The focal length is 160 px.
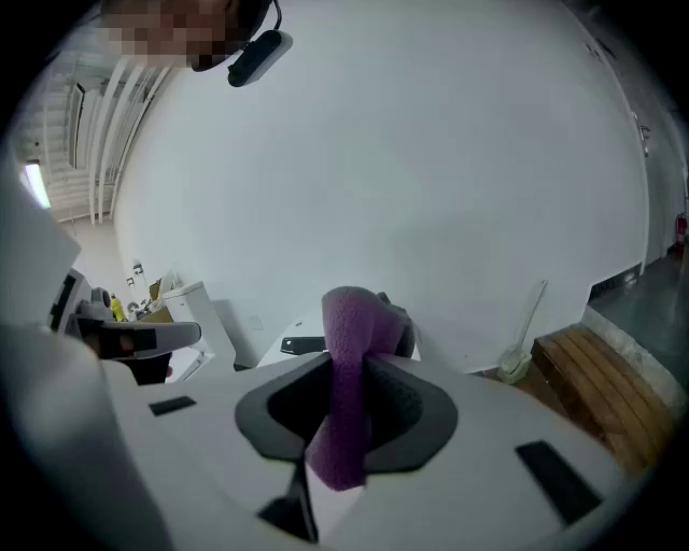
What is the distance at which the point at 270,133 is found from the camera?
17.18 inches

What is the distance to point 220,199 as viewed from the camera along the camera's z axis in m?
0.564

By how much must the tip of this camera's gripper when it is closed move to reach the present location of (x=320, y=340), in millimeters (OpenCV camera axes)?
(-57, 107, 266)

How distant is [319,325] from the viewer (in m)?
0.437

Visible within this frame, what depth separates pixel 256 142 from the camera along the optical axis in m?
0.456

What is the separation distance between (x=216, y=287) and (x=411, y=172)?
99.8 centimetres

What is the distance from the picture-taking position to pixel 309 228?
514 mm

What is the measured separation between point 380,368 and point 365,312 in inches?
1.49

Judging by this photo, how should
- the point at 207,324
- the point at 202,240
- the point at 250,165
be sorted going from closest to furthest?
the point at 250,165, the point at 207,324, the point at 202,240

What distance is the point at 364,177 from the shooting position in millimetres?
425

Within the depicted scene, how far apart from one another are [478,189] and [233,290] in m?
1.036

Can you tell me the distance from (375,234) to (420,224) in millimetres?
134

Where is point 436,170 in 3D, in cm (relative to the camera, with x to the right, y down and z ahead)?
(24.8, -28.6, 37.1)

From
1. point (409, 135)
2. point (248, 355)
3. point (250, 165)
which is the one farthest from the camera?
point (248, 355)

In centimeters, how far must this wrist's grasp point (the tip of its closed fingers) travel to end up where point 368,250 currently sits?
41.0

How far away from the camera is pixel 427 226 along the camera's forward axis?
426mm

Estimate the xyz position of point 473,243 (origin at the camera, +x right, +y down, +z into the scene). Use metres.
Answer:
(0.372, -0.089, 0.405)

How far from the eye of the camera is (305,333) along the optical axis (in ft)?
1.353

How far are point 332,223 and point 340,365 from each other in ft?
1.488

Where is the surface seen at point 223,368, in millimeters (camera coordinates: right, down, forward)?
(-599, 460, 613)

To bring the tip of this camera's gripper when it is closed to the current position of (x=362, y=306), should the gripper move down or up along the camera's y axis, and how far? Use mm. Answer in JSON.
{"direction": "up", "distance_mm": 32}

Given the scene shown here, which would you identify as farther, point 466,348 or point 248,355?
point 248,355

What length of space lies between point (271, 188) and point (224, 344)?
744 mm

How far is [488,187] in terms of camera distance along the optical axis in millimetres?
343

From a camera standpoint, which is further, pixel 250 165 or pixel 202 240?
pixel 202 240

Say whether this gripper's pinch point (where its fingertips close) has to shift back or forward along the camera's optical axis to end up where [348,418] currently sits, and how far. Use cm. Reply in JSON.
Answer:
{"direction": "back", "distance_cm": 2.6}

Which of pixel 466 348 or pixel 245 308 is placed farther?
pixel 245 308
